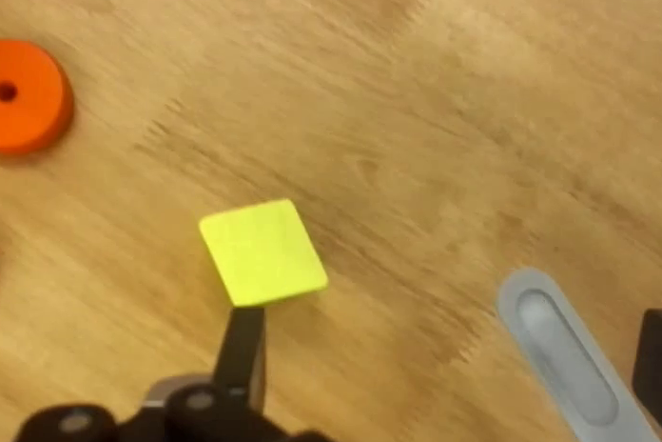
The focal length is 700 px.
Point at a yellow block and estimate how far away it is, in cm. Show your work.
Position in the image: (255, 235)
Edges: (243, 207), (283, 298)
Apparent size = √((283 − 243)² + (298 − 207)²) = 99 px
Actual size ≈ 2.9 cm
Distance from the camera = focal length × actual size / apparent size = 700 × 2.9 / 99 = 20.5 cm
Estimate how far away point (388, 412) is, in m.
0.239
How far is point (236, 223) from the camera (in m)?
0.205
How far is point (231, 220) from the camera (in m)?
0.205
